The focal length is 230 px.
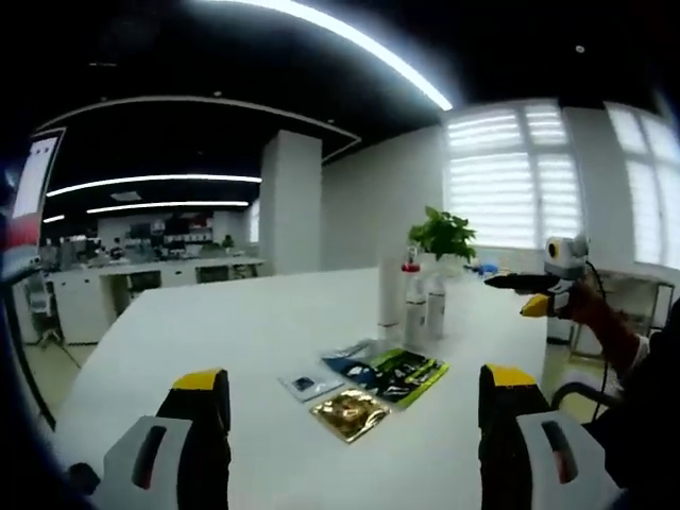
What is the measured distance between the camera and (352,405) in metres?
0.211

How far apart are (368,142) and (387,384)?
12.014ft

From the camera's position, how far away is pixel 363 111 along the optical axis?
95.29 inches

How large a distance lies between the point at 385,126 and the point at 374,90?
836 mm

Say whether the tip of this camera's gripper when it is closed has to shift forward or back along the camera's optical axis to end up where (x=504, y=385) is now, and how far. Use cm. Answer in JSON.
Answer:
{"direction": "back", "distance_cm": 5.2}

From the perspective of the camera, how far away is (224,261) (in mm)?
2411

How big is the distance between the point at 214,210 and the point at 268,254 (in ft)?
9.534

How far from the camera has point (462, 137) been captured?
2116 millimetres

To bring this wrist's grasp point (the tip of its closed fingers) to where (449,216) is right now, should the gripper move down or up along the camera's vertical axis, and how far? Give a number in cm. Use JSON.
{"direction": "up", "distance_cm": 33.8}

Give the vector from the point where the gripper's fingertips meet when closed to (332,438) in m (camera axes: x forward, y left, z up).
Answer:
(0.039, 0.014, -0.104)

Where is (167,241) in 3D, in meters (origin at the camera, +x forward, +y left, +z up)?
(3.699, 4.016, 0.597)

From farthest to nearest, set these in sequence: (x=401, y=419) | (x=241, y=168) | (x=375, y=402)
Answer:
(x=241, y=168) → (x=375, y=402) → (x=401, y=419)

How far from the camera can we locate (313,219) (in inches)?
118.72

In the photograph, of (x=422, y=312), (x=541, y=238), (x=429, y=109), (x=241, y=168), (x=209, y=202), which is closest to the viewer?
(x=422, y=312)

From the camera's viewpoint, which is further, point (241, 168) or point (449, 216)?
point (241, 168)

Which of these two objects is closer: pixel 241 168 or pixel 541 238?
pixel 541 238

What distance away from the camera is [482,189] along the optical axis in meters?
2.065

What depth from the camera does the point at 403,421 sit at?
18.4 cm

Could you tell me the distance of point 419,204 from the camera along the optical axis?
2682 mm

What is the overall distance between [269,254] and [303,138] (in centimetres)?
171.3

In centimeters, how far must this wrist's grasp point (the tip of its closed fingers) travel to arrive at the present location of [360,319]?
38.6

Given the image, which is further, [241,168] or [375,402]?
[241,168]

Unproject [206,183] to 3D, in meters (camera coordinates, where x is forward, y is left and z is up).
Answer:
(4.273, 3.422, 2.036)

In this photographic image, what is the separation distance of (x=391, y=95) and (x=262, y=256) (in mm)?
2722

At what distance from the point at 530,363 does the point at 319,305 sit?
528 millimetres

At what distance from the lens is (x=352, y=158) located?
350.2 cm

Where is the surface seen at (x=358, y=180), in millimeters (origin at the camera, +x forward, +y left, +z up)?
(3430, -129, 1430)
